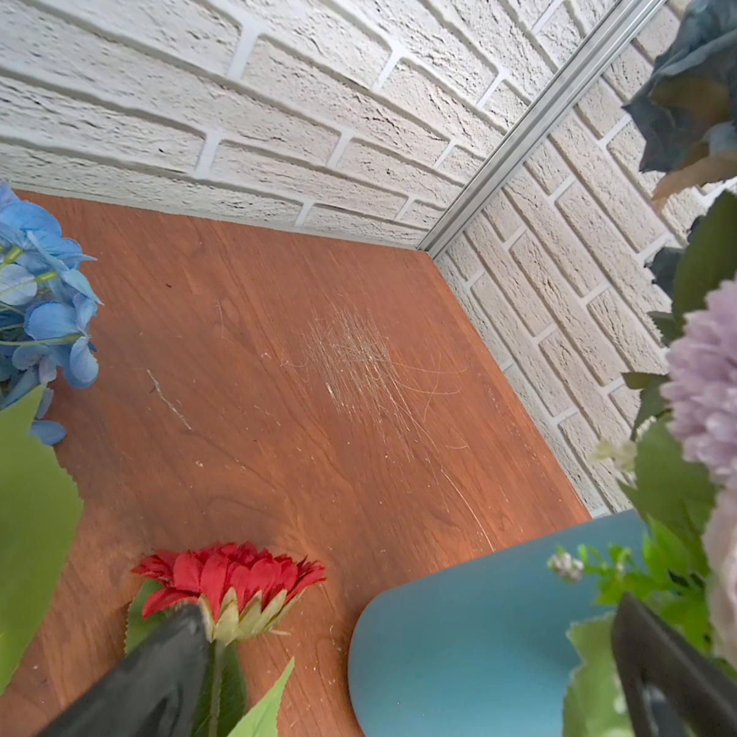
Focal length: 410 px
Which side edge of the image, right or left, would the red flower at (229, 575) reach if pushed sideways along the longest route out?
right

If the red flower at (229, 575) were removed, would the number of items to the left of the gripper, from the camera's view, go down?
yes

